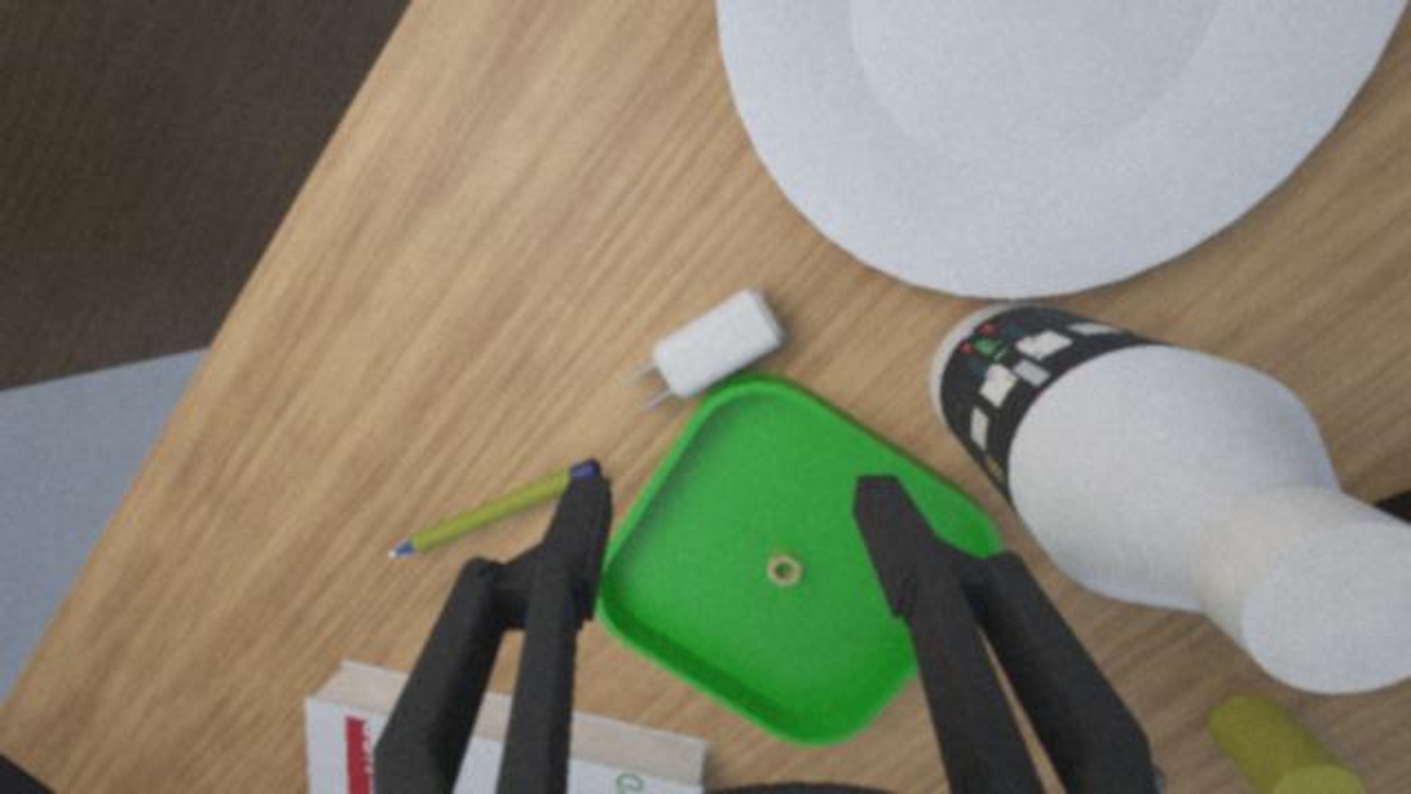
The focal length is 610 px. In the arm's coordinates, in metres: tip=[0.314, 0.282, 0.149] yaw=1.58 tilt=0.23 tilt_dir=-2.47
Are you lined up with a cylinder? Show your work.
Cylinder: pixel (1277, 748)
Where the gripper would land: (752, 394)
Offset right in the picture ≈ 0.206 m
Offset up in the picture ≈ -0.130 m
Picture right, in the arm's axes = (cos(yaw), sin(yaw)) = (cos(1.58), sin(1.58)) = (-0.009, 1.000)
Picture up, in the arm's axes = (-sin(yaw), cos(yaw)) = (-1.000, -0.009)
Move = offset right × picture right + offset up × picture up = 0.206 × (-0.009, 1.000) + (-0.130) × (-1.000, -0.009) = (0.128, 0.207) m
Target = tip + move = (0.314, 0.282) + (0.128, 0.207) = (0.442, 0.489) m
Distance to move = √(0.128² + 0.207²) = 0.243 m
Lined up (within 0.02 m)? 0.243 ≥ 0.02, so no
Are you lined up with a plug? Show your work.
Plug: pixel (715, 345)
Where the gripper would land: (752, 394)
Offset right in the picture ≈ -0.014 m
Offset up in the picture ≈ 0.023 m
Picture right, in the arm's axes = (cos(yaw), sin(yaw)) = (cos(1.58), sin(1.58)) = (-0.009, 1.000)
Picture up, in the arm's axes = (-sin(yaw), cos(yaw)) = (-1.000, -0.009)
Move = offset right × picture right + offset up × picture up = -0.014 × (-0.009, 1.000) + 0.023 × (-1.000, -0.009) = (-0.023, -0.014) m
Target = tip + move = (0.314, 0.282) + (-0.023, -0.014) = (0.291, 0.268) m
Distance to move = √((-0.023)² + (-0.014)²) = 0.027 m
Lined up (within 0.02 m)? 0.027 ≥ 0.02, so no
